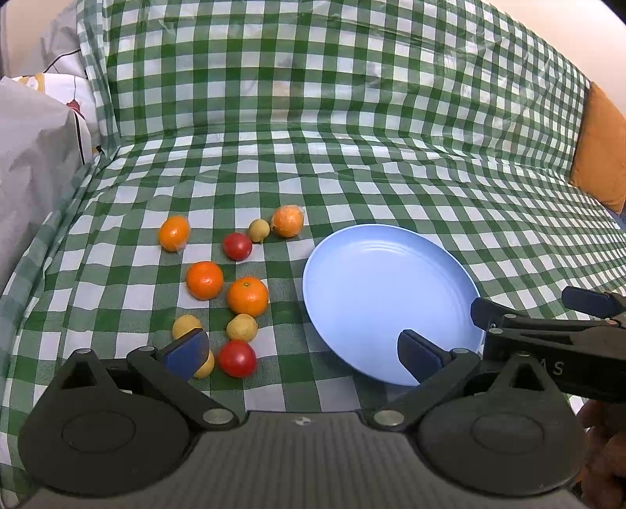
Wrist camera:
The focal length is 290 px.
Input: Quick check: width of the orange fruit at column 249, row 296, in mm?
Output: 39 millimeters.
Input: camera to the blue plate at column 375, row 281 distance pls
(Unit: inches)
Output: 12.4 inches.
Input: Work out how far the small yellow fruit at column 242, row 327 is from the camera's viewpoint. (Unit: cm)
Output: 24.4 centimeters.
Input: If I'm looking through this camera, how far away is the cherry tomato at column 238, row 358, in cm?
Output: 21.8 centimeters.
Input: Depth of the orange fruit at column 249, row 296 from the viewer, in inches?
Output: 10.3 inches.
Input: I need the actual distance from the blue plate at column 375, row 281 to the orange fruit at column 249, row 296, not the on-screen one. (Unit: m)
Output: 0.140 meters.
